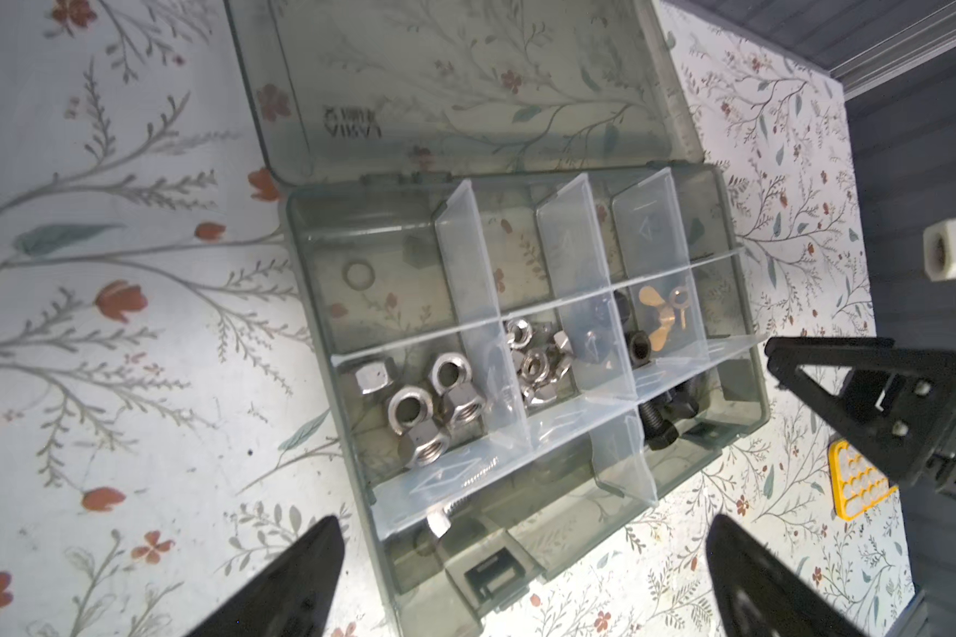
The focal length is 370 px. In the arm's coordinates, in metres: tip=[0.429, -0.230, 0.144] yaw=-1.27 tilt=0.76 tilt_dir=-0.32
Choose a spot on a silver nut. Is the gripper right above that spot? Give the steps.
Silver nut: at (423, 441)
Going straight down, the gripper lands at: (415, 458)
Error right in the picture ≈ 0.002 m
Error up in the picture ≈ 0.009 m
Picture right, in the arm's axes = (cos(yaw), sin(yaw)) = (cos(-1.27), sin(-1.27)) = (0.296, -0.955)
Picture up, in the arm's axes = (-sin(yaw), cos(yaw)) = (0.955, 0.296)
Move = error right * picture right + error up * picture up = 0.002 * (0.296, -0.955) + 0.009 * (0.955, 0.296) = (0.009, 0.001) m
Goal = tip + move = (0.429, -0.230) + (0.009, 0.001) = (0.438, -0.229) m
Length of the move = sqrt(0.009^2 + 0.001^2) = 0.009 m
Lined up (within 0.02 m)? 0.009 < 0.02, so yes
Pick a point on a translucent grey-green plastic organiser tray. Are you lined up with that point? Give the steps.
Translucent grey-green plastic organiser tray: at (481, 146)
Going straight down, the gripper lands at: (415, 458)
Error right in the picture ≈ 0.038 m
Error up in the picture ≈ 0.179 m
Picture right, in the arm's axes = (cos(yaw), sin(yaw)) = (cos(-1.27), sin(-1.27)) = (0.296, -0.955)
Picture up, in the arm's axes = (-sin(yaw), cos(yaw)) = (0.955, 0.296)
Move = error right * picture right + error up * picture up = 0.038 * (0.296, -0.955) + 0.179 * (0.955, 0.296) = (0.182, 0.017) m
Goal = tip + move = (0.429, -0.230) + (0.182, 0.017) = (0.611, -0.213) m
Length of the move = sqrt(0.182^2 + 0.017^2) = 0.183 m
Lined up (within 0.02 m)? 0.183 >= 0.02, so no
